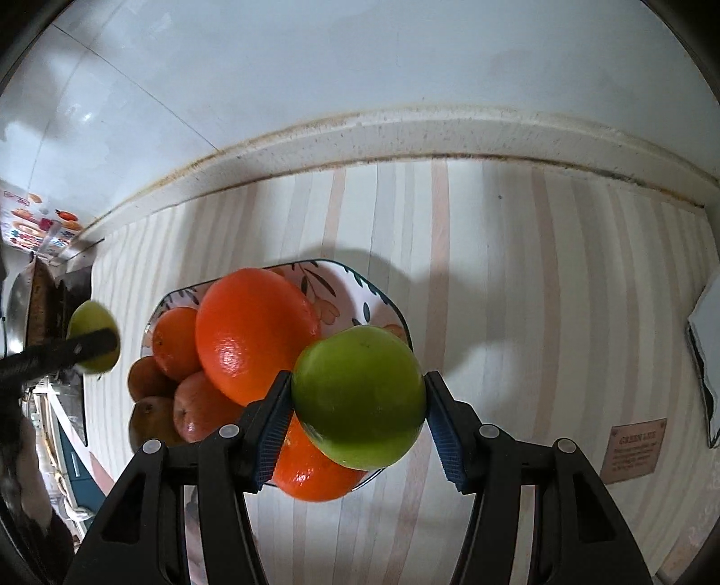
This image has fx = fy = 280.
- far object the point at (x=132, y=356) vs the raised cream ledge at (x=405, y=135): point at (x=132, y=356)
- depth of the point at (x=291, y=466) (millimeters): 127
- farther object (the point at (x=256, y=148) | the point at (x=220, y=411)): point at (x=256, y=148)
